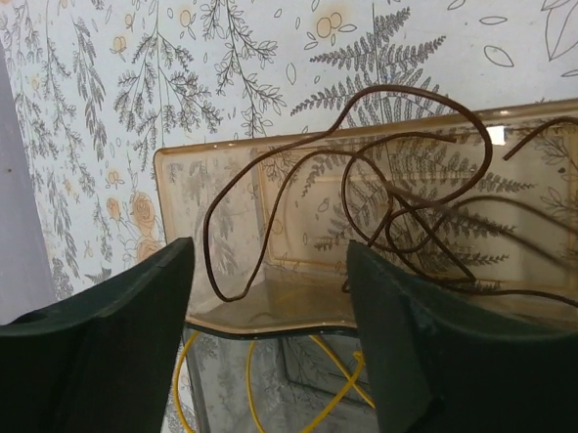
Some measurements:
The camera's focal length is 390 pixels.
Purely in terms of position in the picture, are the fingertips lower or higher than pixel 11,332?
Higher
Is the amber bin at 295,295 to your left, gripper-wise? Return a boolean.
False
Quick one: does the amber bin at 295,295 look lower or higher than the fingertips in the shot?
Lower
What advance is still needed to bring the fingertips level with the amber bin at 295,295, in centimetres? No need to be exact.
1 cm
